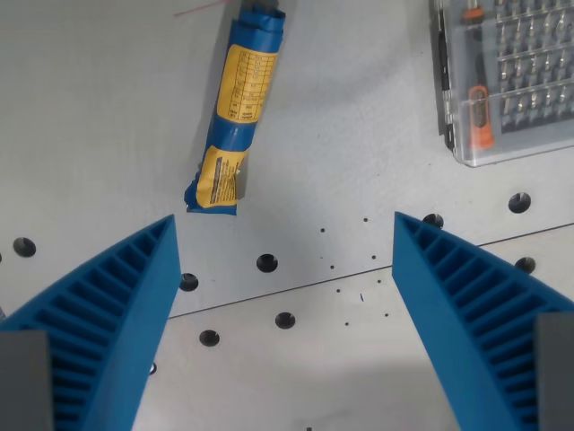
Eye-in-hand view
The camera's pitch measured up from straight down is 25 deg.
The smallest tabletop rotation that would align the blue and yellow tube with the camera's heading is 19 deg.
